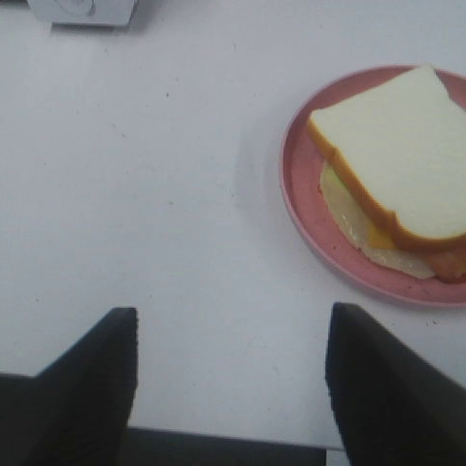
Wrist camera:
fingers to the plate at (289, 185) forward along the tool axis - 25.6 cm
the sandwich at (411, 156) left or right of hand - Right
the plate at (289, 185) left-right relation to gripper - Right
